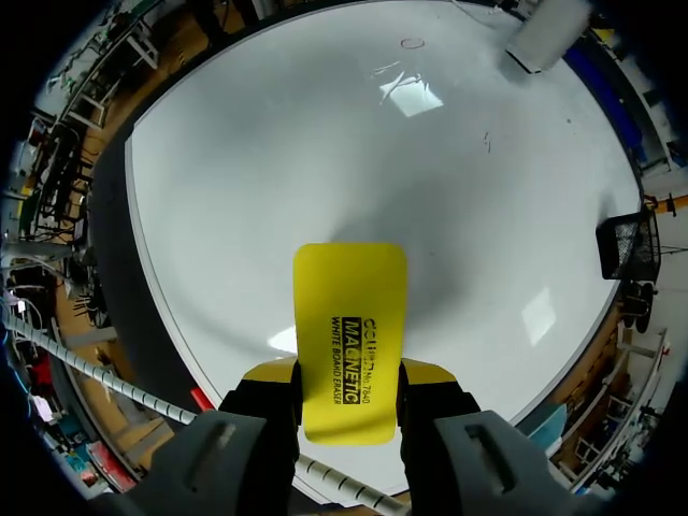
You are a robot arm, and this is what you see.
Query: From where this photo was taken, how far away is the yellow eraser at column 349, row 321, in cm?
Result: I'd estimate 8.8 centimetres.
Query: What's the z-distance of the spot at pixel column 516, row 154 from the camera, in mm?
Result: That's 159 millimetres.
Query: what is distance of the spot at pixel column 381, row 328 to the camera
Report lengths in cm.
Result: Somewhere near 8.8 centimetres.
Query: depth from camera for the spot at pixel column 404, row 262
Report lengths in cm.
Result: Depth: 8.9 centimetres.
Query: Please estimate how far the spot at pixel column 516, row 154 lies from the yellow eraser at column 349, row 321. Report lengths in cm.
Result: My estimate is 22.1 centimetres.
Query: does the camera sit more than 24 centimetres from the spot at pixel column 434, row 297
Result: Nope.
